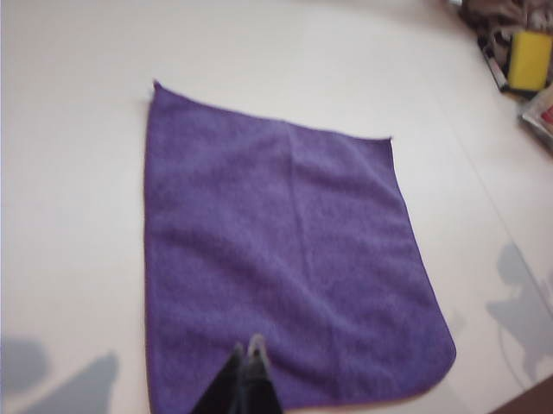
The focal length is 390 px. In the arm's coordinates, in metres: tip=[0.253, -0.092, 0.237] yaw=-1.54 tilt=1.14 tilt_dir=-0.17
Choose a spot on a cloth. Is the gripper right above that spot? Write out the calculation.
Cloth: pixel (279, 237)
Going straight down, the gripper lands: below the image
Offset right in the image: about 0.091 m
Offset up in the image: about 0.162 m
Image right, in the arm's axes = (cos(yaw), sin(yaw)) = (cos(-1.54), sin(-1.54)) = (0.031, -1.000)
Image up, in the arm's axes = (-sin(yaw), cos(yaw)) = (1.000, 0.031)
Move = offset right * image right + offset up * image up = 0.091 * (0.031, -1.000) + 0.162 * (1.000, 0.031) = (0.165, -0.086) m
Goal = tip + move = (0.253, -0.092) + (0.165, -0.086) = (0.418, -0.178) m
Distance to move = sqrt(0.165^2 + (-0.086)^2) = 0.186 m
Lined up (within 0.02 m)? 0.186 >= 0.02, so no
